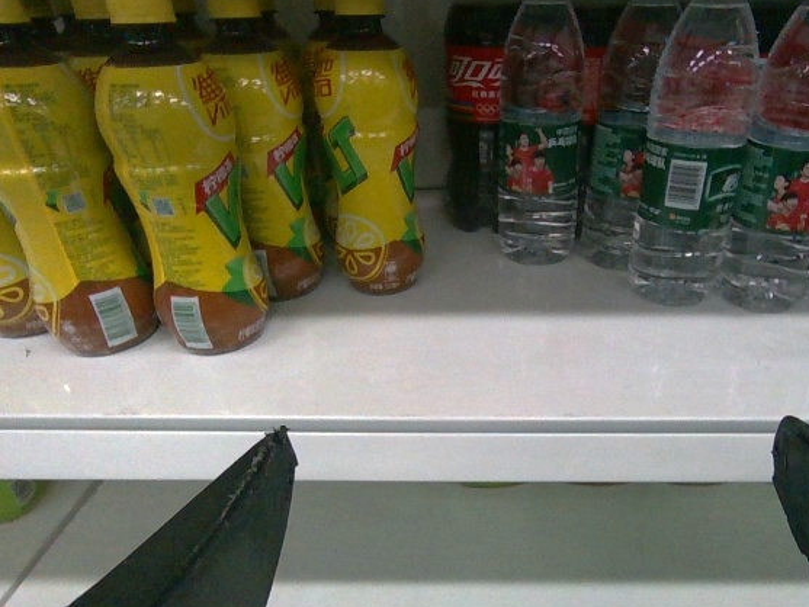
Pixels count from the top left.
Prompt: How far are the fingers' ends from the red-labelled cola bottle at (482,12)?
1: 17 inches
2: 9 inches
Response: 1: 17 inches

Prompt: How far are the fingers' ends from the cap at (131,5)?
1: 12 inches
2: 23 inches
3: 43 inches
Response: 1: 12 inches

